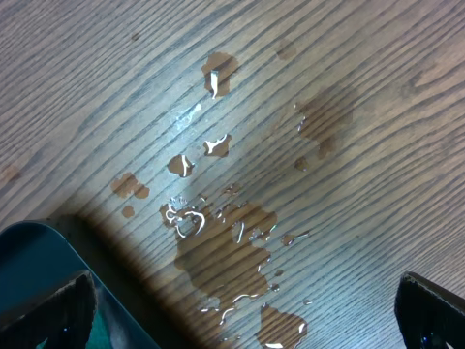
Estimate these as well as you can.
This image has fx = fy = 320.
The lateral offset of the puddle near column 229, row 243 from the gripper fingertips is 12 mm left.
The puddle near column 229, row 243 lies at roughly 233 mm from the camera.
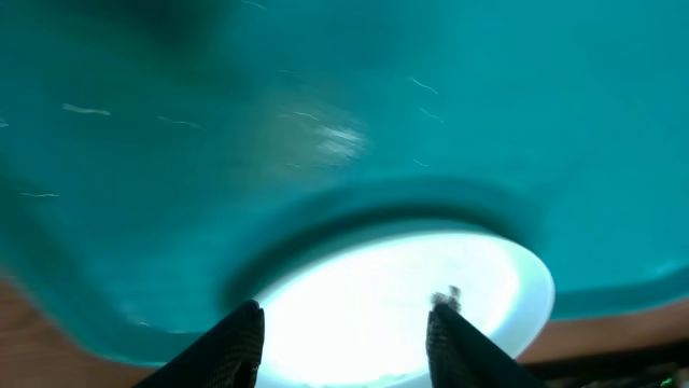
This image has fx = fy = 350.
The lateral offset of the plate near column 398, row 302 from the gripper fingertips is 31 mm right.
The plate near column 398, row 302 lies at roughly 201 mm from the camera.
